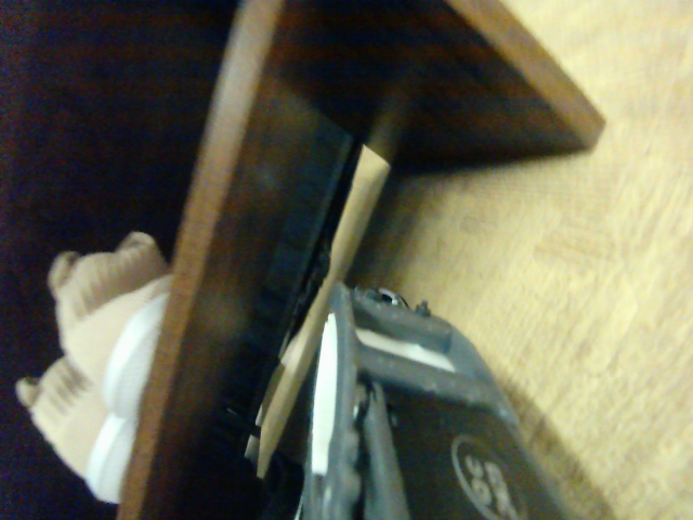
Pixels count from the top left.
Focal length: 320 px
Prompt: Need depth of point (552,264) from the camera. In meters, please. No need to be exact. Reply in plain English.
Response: From the viewpoint of this photo, point (552,264) is 0.11 m away.

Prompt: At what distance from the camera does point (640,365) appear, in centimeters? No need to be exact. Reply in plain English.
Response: The range from the camera to point (640,365) is 8 cm.

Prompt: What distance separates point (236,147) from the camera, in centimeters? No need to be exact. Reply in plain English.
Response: The depth of point (236,147) is 10 cm.

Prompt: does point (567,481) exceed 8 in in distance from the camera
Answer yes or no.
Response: no

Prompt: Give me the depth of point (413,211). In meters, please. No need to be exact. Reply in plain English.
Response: Measured from the camera, point (413,211) is 0.25 m away.

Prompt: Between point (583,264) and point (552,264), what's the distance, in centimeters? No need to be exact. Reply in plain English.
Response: The straight-line distance between point (583,264) and point (552,264) is 1 cm.

